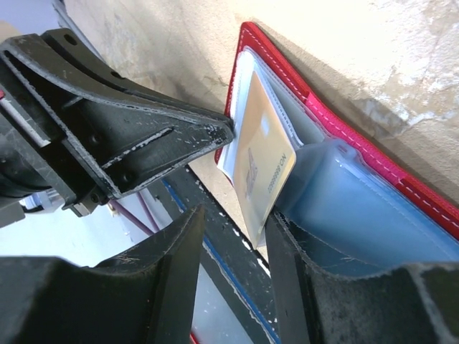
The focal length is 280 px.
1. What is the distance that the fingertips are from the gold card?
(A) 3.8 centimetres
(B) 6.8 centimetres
A
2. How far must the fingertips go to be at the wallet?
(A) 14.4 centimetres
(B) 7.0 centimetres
B
